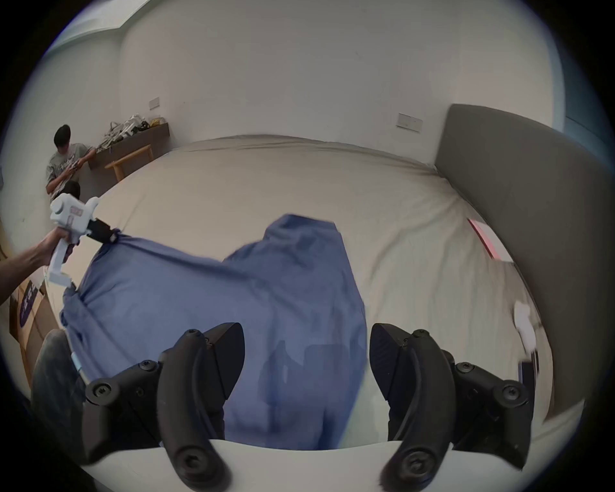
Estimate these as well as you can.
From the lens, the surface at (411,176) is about 719 millimeters away.
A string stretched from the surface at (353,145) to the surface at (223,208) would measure 965 millimeters.
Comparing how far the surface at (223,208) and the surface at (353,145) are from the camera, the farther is the surface at (353,145).
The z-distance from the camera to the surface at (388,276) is 298 millimeters.
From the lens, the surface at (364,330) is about 223 millimeters away.
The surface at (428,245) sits 365 millimeters from the camera.
